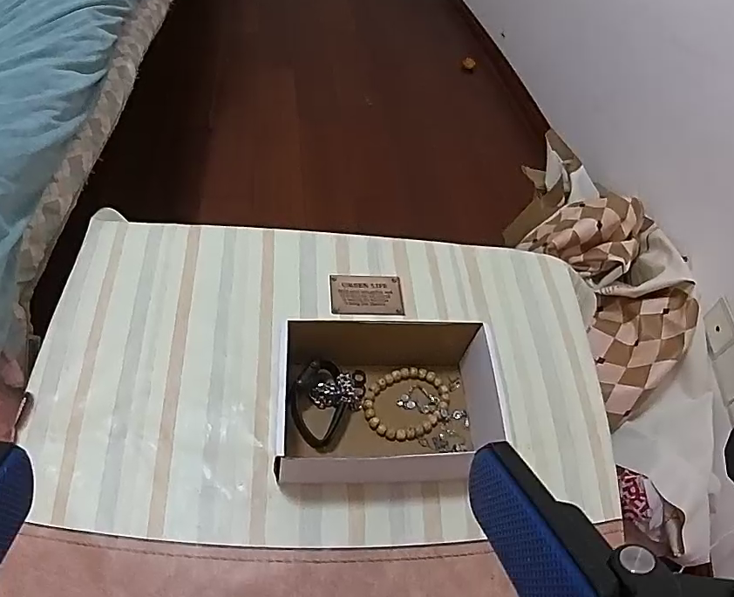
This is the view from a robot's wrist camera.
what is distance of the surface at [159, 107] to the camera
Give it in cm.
142.6 cm
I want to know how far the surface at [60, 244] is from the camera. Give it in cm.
65.3 cm
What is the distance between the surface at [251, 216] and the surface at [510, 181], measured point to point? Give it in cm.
72.1 cm
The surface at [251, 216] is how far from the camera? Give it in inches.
47.8 in
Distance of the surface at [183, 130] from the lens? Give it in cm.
137.5 cm
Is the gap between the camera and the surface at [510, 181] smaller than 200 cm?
yes
